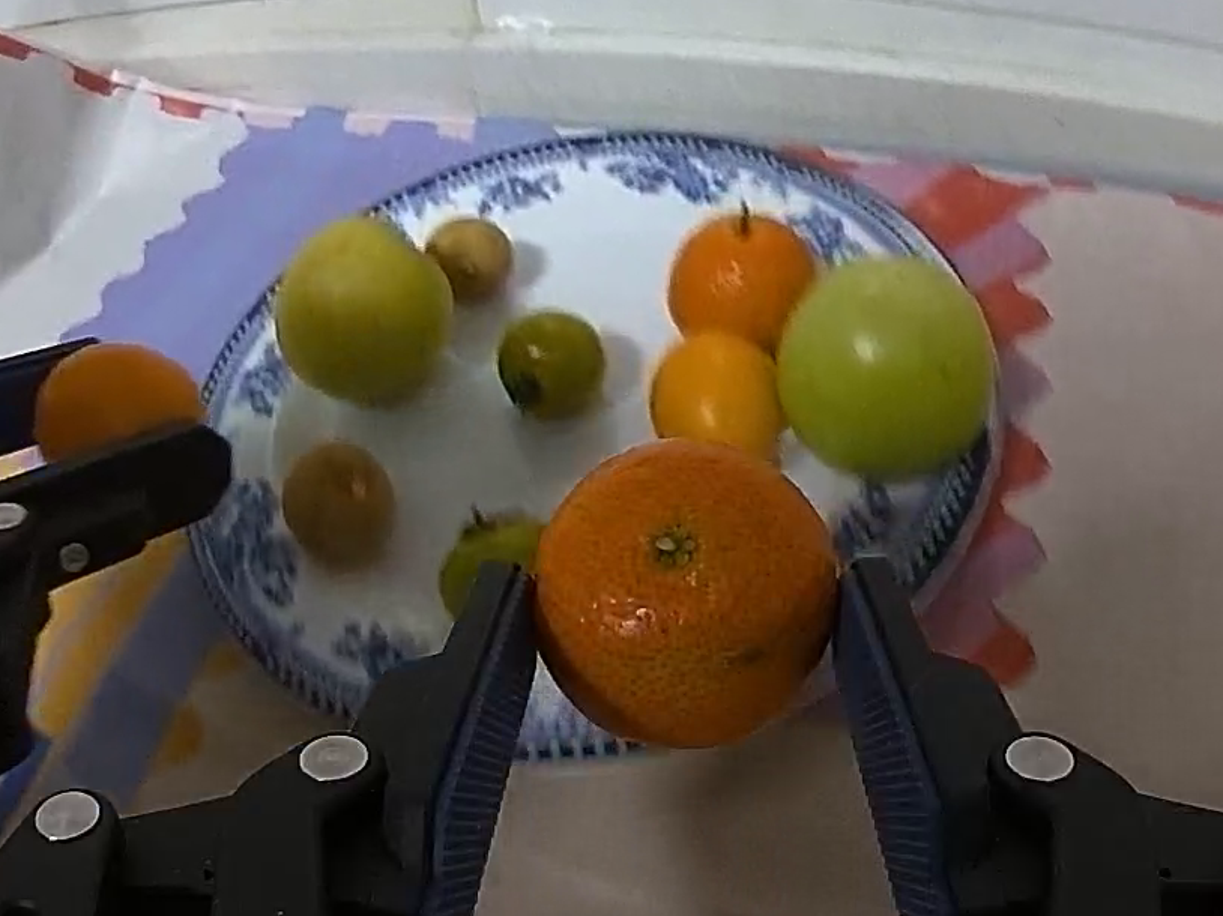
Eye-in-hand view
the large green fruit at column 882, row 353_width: 4.7 centimetres
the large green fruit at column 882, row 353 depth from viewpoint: 18.8 centimetres
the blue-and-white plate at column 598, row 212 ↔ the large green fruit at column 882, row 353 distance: 13.9 centimetres
